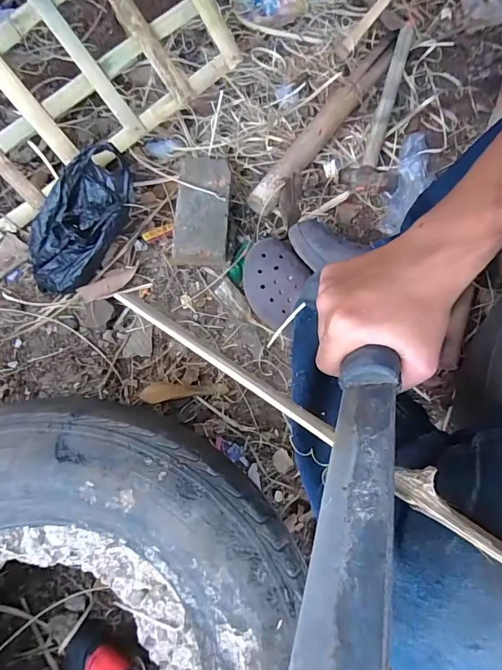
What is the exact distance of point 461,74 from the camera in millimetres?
814

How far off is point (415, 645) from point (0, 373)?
644mm

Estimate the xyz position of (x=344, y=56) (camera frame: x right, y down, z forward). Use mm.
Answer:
(175, -524, 782)

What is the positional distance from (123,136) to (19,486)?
0.55 m

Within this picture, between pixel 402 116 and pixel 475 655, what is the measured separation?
813mm

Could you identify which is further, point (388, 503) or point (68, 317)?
point (68, 317)

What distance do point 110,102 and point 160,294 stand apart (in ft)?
1.00

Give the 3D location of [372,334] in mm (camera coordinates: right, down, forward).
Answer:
(76, -1, 260)

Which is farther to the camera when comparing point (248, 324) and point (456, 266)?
point (248, 324)

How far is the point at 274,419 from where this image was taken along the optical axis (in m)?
0.62

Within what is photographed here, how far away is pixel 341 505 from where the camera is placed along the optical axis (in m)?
0.21

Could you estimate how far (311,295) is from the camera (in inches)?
13.89

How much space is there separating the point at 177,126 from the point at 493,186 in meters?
0.59

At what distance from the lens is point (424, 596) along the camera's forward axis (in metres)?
0.22

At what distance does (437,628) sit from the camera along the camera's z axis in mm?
218

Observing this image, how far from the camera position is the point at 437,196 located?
59.6 cm

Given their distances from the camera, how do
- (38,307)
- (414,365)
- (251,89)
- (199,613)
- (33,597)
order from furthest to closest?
(251,89)
(38,307)
(33,597)
(199,613)
(414,365)

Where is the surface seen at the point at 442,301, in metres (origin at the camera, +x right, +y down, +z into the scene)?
(0.123, -0.022, 0.267)

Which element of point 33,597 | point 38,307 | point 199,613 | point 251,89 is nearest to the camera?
point 199,613

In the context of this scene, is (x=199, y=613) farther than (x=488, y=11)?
No

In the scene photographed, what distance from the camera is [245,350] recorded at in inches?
25.95

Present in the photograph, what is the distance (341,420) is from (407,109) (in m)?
0.75

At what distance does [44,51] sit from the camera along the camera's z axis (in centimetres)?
78.0
